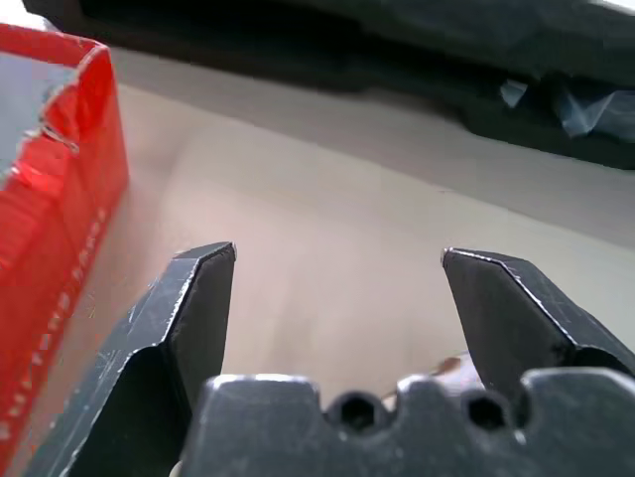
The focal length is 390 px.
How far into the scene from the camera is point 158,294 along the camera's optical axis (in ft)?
0.225

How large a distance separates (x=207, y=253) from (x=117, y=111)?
12.6 centimetres

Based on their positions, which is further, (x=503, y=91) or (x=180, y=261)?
(x=503, y=91)

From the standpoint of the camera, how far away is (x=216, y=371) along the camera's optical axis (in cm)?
8.2

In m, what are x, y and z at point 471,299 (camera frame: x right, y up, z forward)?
(0.037, -0.014, 0.091)

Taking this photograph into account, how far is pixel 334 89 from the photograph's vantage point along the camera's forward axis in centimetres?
28.8

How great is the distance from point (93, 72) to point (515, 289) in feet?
0.526

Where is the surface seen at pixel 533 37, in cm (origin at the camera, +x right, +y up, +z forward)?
(13.9, 12.6, 24.3)

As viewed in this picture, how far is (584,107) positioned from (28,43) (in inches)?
12.81

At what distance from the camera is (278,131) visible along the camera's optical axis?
0.822ft

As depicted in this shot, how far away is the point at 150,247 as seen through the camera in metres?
0.182

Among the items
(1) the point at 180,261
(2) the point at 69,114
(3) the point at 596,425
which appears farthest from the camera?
(2) the point at 69,114

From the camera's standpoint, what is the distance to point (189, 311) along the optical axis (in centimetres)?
6.7

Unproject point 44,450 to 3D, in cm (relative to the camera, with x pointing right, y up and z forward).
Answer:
(-3.5, -2.8, 5.1)

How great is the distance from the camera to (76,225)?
154 mm

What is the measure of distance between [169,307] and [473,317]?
0.066m

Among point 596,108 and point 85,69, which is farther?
point 596,108

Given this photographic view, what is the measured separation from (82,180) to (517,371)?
0.158 metres

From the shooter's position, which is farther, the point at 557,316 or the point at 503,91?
the point at 503,91

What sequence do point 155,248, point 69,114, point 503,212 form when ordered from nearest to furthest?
point 69,114 < point 155,248 < point 503,212

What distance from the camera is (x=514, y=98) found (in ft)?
0.907

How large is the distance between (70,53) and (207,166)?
0.274ft

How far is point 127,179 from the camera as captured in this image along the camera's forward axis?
19.9cm
